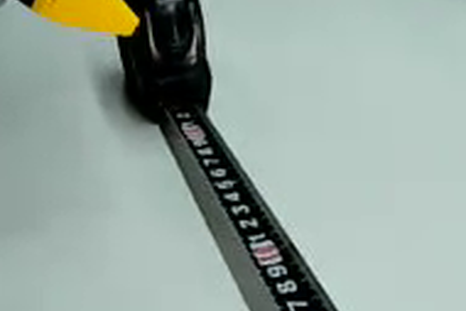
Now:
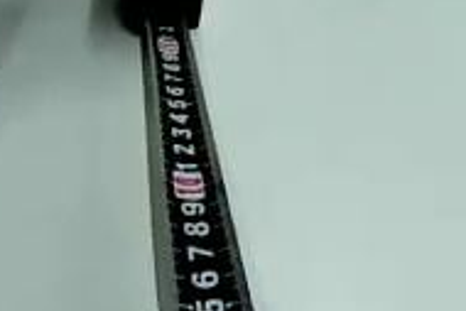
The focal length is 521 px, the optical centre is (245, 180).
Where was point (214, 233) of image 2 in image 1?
[302, 287]
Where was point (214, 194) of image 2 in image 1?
[290, 256]
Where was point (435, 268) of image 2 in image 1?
[457, 282]
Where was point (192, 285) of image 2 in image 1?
out of view
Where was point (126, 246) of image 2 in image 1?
[223, 307]
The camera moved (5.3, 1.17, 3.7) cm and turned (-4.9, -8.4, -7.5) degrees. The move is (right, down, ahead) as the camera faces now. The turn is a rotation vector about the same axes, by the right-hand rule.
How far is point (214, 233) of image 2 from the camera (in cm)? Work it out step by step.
Same point in image 1: (302, 287)
Lens distortion: small
Without the rotation = (302, 287) rotated by (4.9, 8.4, 7.5) degrees = (368, 255)
Shift in x = 368 - 214 = 154 px
Pixels from centre = 368 - 245 = 123 px
Depth = (focal length * move right - pixels from centre * move ahead) / shift = (521 * 5.3 - 123 * 3.7) / 154 = (2761.3 - 455.1) / 154 = 2306.2 / 154 = 15.0 cm
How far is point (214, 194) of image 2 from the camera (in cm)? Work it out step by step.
Same point in image 1: (290, 256)
Lens distortion: small
Without the rotation = (290, 256) rotated by (4.9, 8.4, 7.5) degrees = (360, 223)
Shift in x = 360 - 214 = 146 px
Pixels from centre = 360 - 245 = 115 px
Depth = (focal length * move right - pixels from centre * move ahead) / shift = (521 * 5.3 - 115 * 3.7) / 146 = (2761.3 - 425.5) / 146 = 2335.8 / 146 = 16.0 cm
